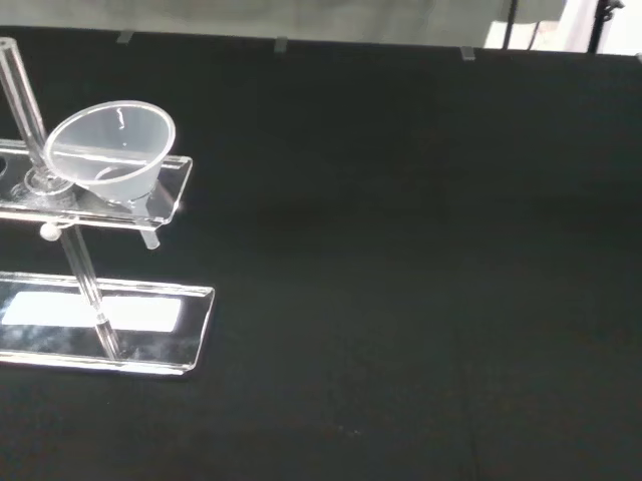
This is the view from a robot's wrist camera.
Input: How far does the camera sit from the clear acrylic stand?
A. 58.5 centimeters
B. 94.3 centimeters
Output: A. 58.5 centimeters
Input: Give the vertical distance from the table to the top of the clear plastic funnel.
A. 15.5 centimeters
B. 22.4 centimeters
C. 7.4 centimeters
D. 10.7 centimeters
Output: B. 22.4 centimeters
